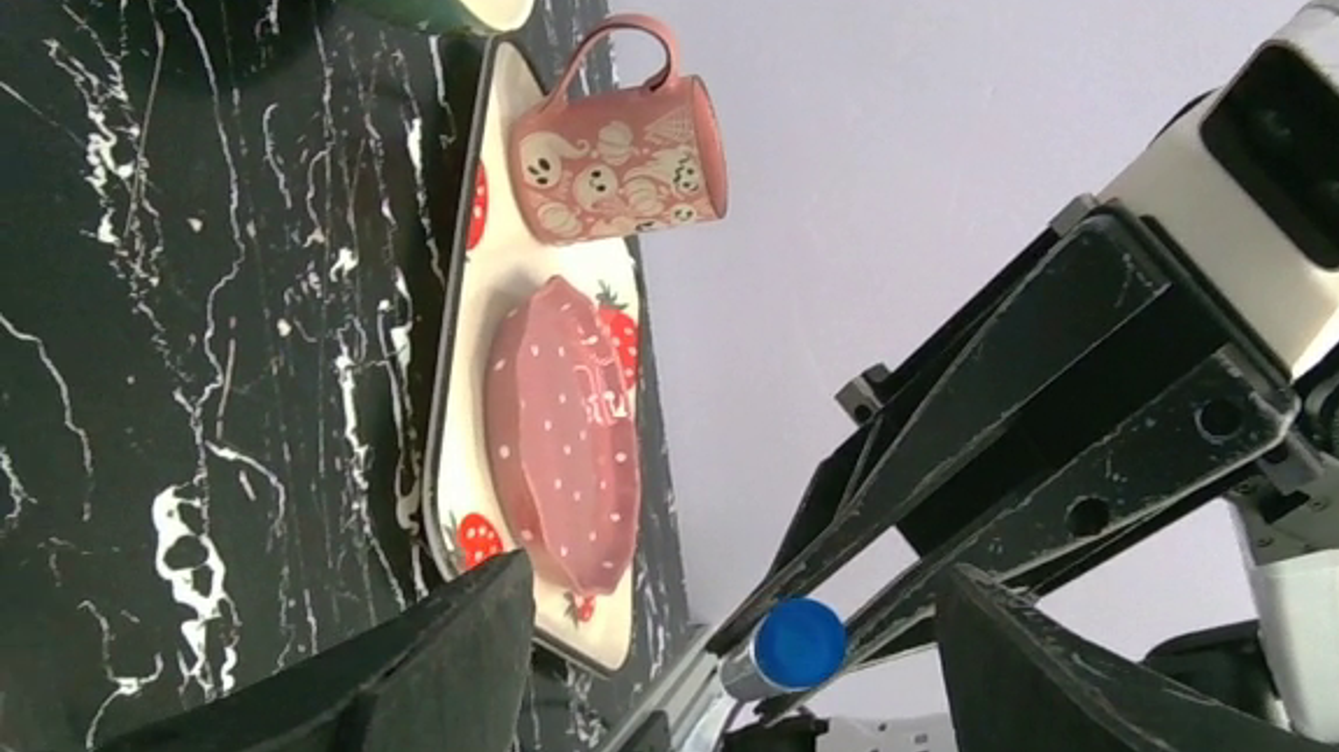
The estimated width of the blue cap at column 799, row 648 is 1.4 centimetres.
Along the camera's viewing axis, the blue cap at column 799, row 648 is 13.4 centimetres out.
